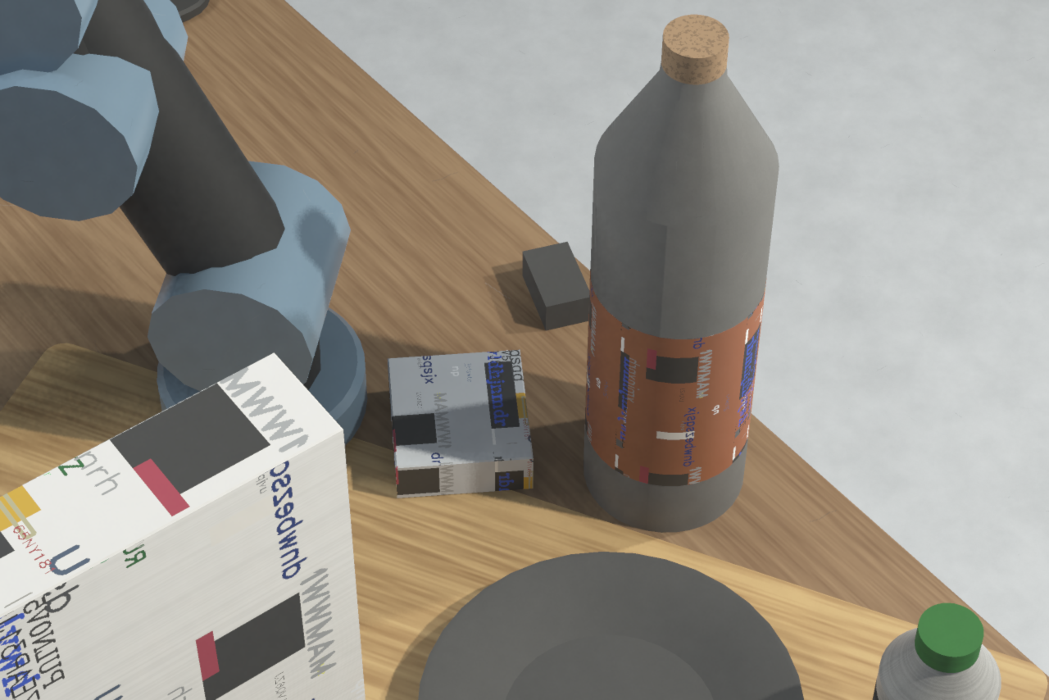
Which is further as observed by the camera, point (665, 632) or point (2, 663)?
point (665, 632)

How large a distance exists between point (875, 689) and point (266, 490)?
34.5 centimetres

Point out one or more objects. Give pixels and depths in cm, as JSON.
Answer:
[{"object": "bottle", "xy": [677, 288], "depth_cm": 114.9}]

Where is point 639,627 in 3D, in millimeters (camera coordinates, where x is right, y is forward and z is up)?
(59, 1242, -143)

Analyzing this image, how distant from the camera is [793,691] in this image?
120.0 centimetres

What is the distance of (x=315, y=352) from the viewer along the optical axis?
4.279 ft

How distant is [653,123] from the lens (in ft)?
3.636

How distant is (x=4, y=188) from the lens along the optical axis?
1.165 m

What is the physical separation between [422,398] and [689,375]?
184mm

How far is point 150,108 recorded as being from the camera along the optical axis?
3.786 feet

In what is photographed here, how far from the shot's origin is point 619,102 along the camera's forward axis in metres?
2.689

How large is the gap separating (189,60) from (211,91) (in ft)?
0.111

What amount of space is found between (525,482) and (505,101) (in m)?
1.429

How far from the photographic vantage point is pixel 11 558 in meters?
0.911

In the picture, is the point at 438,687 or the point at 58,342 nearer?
the point at 438,687

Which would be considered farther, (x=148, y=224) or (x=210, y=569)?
(x=148, y=224)

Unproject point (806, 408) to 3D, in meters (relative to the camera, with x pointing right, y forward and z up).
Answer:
(0.280, 2.393, -0.058)

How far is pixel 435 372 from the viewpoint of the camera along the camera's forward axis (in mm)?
1330
